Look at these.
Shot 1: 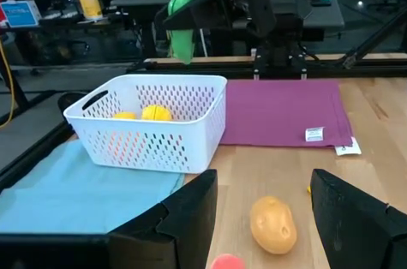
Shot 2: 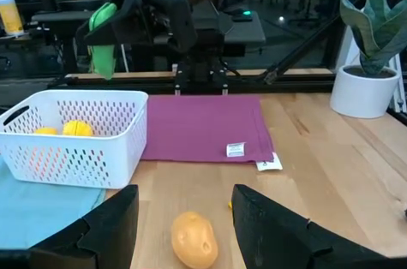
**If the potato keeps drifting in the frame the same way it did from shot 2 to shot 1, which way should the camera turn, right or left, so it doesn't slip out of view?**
Right

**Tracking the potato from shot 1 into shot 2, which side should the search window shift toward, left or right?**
Left

